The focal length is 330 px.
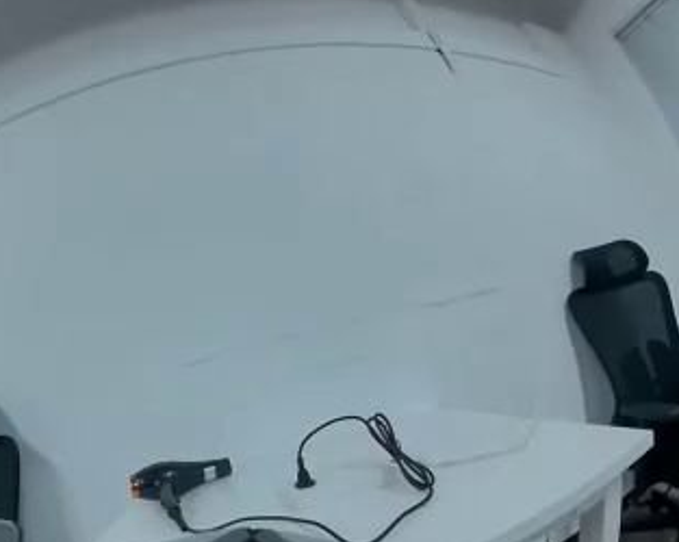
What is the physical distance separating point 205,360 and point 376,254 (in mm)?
589

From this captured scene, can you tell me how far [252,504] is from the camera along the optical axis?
1.500ft

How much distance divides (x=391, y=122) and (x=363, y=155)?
207mm

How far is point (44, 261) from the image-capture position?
75.2cm

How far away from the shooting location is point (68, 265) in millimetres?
769

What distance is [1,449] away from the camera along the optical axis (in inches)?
18.63

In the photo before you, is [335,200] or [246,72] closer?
[335,200]

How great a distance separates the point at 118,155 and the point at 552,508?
130.8 cm

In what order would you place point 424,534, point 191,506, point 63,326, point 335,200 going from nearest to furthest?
point 424,534 < point 191,506 < point 63,326 < point 335,200

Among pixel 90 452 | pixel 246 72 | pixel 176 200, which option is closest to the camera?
pixel 90 452

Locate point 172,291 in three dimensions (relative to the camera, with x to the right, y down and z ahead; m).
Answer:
(-0.450, 0.038, 0.826)

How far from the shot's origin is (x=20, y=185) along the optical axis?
809 millimetres

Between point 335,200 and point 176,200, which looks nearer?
point 176,200

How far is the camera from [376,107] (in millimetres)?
1240

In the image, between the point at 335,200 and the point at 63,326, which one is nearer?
the point at 63,326

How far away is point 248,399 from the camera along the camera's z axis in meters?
0.784

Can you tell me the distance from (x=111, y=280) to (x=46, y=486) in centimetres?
63.9

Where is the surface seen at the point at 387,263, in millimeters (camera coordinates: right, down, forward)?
(143, -25, 1028)

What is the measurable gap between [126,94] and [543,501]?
1509 millimetres

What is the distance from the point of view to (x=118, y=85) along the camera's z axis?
3.353 feet

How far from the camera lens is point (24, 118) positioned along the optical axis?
895mm

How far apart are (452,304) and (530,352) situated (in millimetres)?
349

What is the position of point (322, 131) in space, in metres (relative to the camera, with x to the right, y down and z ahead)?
(-0.046, -0.472, 1.135)
